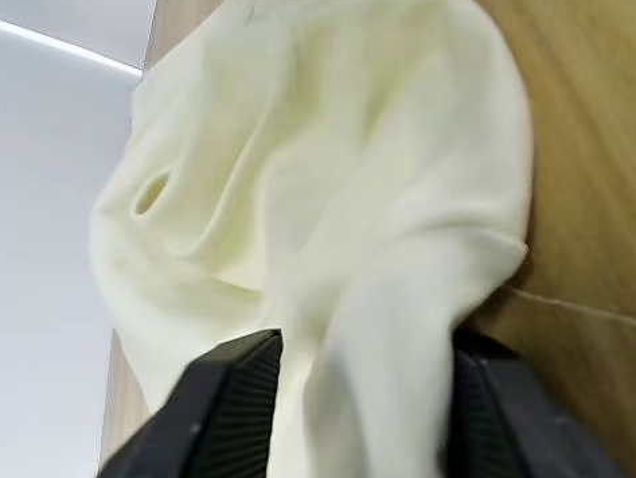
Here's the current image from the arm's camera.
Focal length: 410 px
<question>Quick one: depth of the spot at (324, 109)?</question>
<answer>Around 12.9 centimeters.</answer>
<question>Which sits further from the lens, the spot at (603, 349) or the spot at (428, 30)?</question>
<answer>The spot at (428, 30).</answer>
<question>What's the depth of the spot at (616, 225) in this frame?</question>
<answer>Around 7.0 centimeters.</answer>
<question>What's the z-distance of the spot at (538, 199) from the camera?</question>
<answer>Around 7.8 centimeters.</answer>
